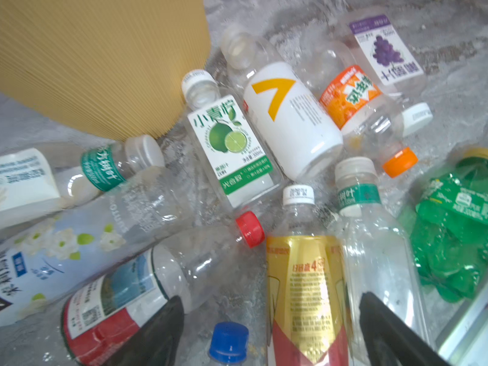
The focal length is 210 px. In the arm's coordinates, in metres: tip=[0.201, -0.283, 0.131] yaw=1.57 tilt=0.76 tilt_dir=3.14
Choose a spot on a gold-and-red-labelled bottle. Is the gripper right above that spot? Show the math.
Gold-and-red-labelled bottle: pixel (301, 285)
Going straight down, the gripper lands at: (269, 286)
Offset right in the picture ~ 0.024 m
Offset up in the picture ~ 0.001 m
Picture right, in the arm's axes = (cos(yaw), sin(yaw)) = (cos(1.57), sin(1.57)) = (0.001, 1.000)
Picture up, in the arm's axes = (-sin(yaw), cos(yaw)) = (-1.000, 0.001)
Move = offset right * picture right + offset up * picture up = 0.024 * (0.001, 1.000) + 0.001 * (-1.000, 0.001) = (-0.001, 0.024) m
New position = tip + move = (0.201, -0.283) + (-0.001, 0.024) = (0.200, -0.259) m
Length of the move = sqrt((-0.001)**2 + 0.024**2) = 0.024 m
Lined up (within 0.02 m)? 0.024 >= 0.02, so no
